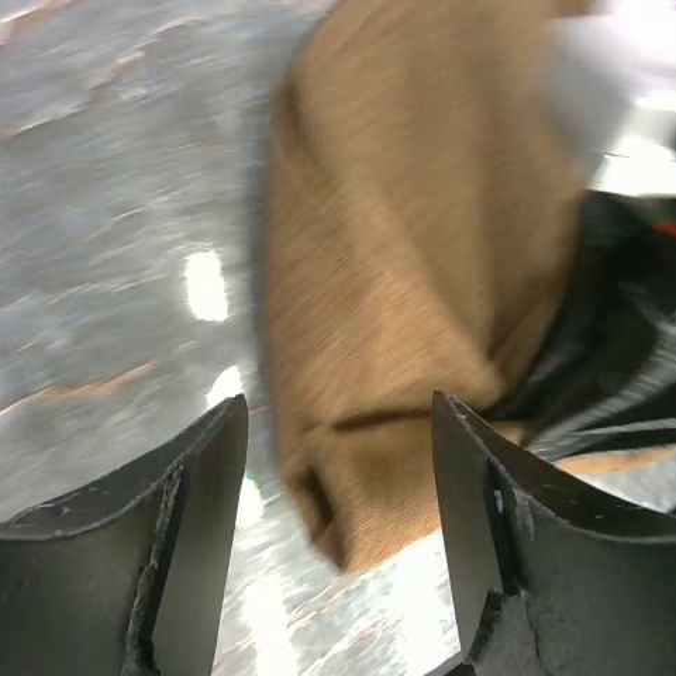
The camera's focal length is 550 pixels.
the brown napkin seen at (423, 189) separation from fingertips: 105mm.
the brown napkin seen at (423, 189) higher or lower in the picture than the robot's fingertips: Higher.
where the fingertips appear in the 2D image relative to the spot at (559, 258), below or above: Below.
